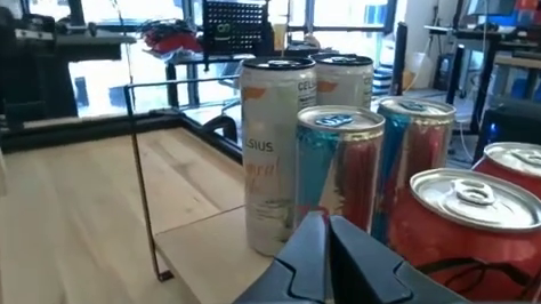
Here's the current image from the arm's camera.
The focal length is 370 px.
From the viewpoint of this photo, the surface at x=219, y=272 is two hundred ninety-five millimetres away.
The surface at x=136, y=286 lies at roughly three hundred forty-four millimetres from the camera.
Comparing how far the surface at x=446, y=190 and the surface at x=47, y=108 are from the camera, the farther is the surface at x=47, y=108.
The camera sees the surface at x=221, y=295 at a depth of two hundred seventy-two millimetres.
